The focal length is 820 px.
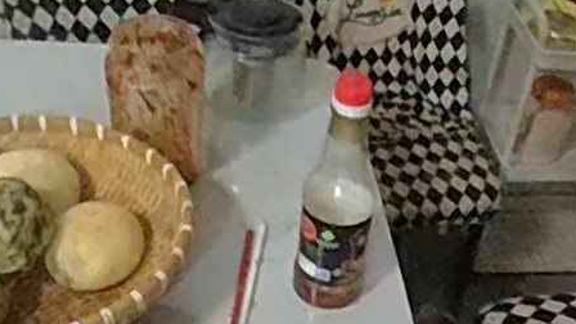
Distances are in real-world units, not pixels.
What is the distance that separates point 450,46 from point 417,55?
0.221 ft

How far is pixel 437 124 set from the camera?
1.58 m

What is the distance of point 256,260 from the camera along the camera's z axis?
0.83 meters

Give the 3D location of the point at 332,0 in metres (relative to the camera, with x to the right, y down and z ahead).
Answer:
(0.084, -0.301, 1.533)

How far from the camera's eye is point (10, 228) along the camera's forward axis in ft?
2.34

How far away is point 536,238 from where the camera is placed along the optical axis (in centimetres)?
199.8

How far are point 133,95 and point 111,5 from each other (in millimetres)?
585

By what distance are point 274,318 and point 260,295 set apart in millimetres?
33

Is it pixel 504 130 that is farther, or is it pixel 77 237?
pixel 504 130

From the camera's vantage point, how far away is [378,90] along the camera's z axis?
5.350 feet

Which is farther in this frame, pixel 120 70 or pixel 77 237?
pixel 120 70

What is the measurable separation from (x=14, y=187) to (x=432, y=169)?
897 millimetres

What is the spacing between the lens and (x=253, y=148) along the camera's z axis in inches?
42.23

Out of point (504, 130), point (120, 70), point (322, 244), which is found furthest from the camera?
point (504, 130)

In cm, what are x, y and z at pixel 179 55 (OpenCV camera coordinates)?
(-11.2, -11.0, 85.9)

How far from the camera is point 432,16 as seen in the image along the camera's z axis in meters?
1.57

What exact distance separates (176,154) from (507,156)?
1.04 metres

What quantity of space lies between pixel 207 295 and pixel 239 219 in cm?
9.9

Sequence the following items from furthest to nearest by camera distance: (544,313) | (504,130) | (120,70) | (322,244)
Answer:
(504,130) > (544,313) > (120,70) > (322,244)

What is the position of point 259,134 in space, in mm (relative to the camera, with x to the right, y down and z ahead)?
(-37, -36, 1077)

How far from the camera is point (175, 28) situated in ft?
2.91

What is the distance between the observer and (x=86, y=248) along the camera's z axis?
74.7 centimetres
